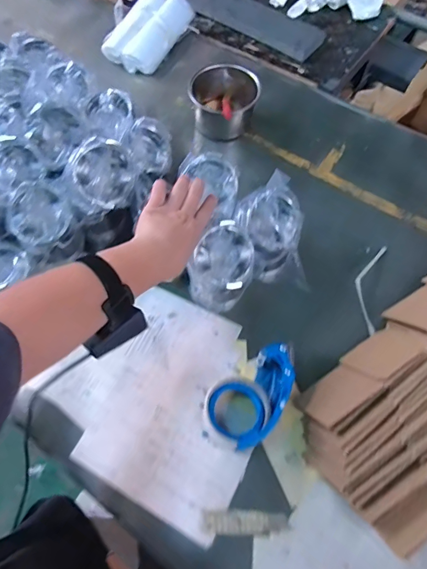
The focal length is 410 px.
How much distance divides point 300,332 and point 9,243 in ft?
1.544

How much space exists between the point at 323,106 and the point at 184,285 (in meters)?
0.487

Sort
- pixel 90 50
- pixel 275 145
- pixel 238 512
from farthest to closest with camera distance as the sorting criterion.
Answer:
pixel 90 50 > pixel 275 145 > pixel 238 512

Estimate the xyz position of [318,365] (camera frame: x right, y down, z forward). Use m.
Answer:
(0.151, 0.117, 0.608)

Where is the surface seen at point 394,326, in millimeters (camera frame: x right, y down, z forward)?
(263, 60, 622)

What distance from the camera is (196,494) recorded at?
21.07 inches

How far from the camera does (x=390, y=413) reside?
525 millimetres

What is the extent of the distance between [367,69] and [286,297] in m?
0.693

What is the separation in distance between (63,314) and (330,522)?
0.419m

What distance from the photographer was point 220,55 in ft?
3.038

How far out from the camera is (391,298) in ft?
2.153

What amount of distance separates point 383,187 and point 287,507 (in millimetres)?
549

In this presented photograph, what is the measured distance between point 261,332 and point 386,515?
26.7cm

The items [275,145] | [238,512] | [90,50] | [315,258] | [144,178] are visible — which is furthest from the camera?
[90,50]

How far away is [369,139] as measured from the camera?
0.798 metres

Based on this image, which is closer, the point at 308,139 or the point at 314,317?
the point at 314,317

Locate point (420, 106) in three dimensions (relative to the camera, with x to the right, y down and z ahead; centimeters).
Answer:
(62.7, -54.2, 126.8)

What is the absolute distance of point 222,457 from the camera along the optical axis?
1.821ft

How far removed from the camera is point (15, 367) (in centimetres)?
30.3

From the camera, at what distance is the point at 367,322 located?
2.107ft

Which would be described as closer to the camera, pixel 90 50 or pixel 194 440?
pixel 194 440

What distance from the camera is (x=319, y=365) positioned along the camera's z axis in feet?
1.999

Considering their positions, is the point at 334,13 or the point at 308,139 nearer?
the point at 308,139
